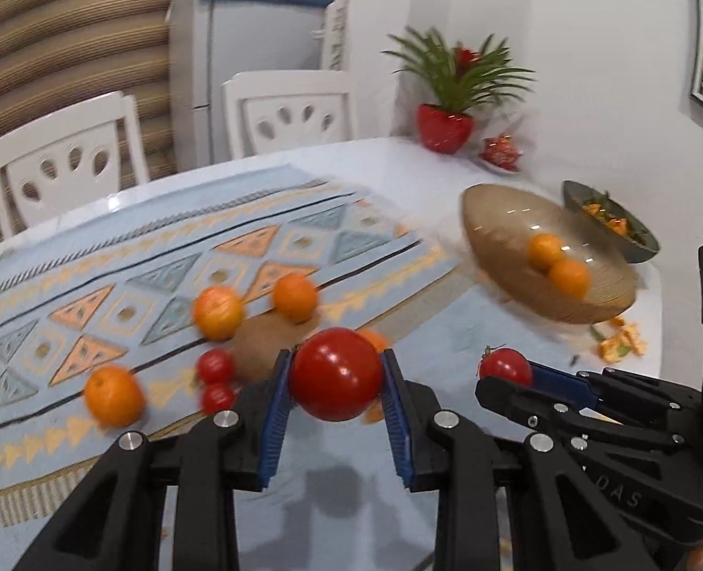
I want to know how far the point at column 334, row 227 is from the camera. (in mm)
385
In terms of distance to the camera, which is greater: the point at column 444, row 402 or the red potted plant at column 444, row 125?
red potted plant at column 444, row 125
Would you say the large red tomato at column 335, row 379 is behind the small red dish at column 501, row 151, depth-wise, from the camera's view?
no
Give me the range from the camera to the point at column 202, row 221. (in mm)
362
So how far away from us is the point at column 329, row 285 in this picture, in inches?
12.3
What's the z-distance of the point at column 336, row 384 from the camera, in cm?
10.0
